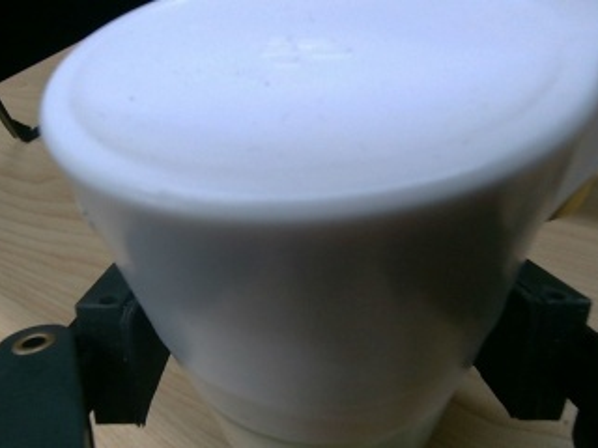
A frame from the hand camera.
The point at (531, 430) and the point at (47, 280): which one is nearer to the camera? -> The point at (531, 430).
How far is it from the point at (492, 428) over to the point at (531, 430), in cm? -> About 1.6 centimeters.
What is the true 3D distance from the point at (2, 307) to the point at (47, 280), in cm? -> About 2.0 centimeters.
Estimate depth: the point at (96, 310). Use cm. -> About 6.6 centimeters.
What's the distance from my viewpoint to the point at (583, 310), in cm? -> About 7.0 centimeters.
Is the distance from the camera to the point at (492, 428) smaller than the distance from the camera to the point at (28, 161)? Answer yes or no. -> Yes.
Where along the depth axis is the point at (2, 307), counting from the camera, in cm? -> About 16.3 centimeters.
